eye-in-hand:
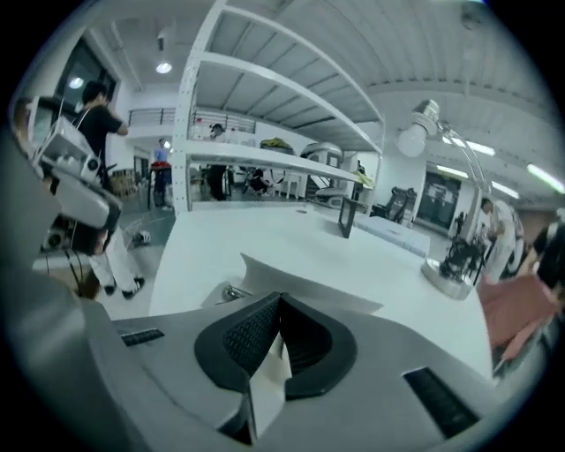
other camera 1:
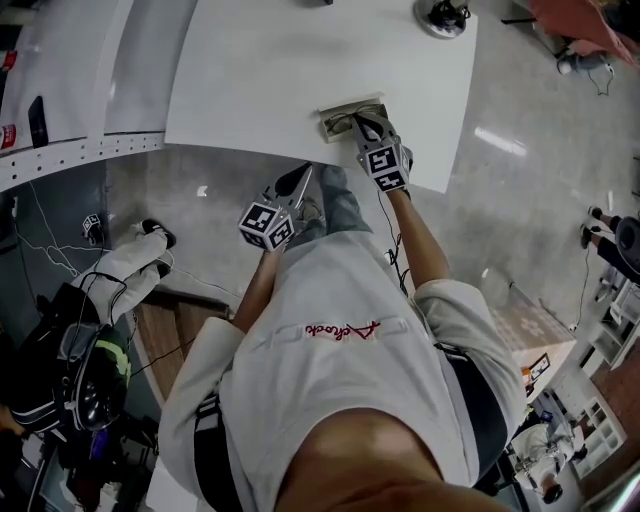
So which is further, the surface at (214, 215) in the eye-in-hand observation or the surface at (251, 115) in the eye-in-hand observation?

surface at (251, 115) in the eye-in-hand observation

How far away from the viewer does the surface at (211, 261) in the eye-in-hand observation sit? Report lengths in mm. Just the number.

217

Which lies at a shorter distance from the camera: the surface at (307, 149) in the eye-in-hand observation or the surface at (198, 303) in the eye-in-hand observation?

surface at (198, 303) in the eye-in-hand observation

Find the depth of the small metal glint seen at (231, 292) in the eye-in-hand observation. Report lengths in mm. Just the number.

137

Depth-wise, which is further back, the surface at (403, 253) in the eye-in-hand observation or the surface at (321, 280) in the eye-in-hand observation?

surface at (403, 253) in the eye-in-hand observation

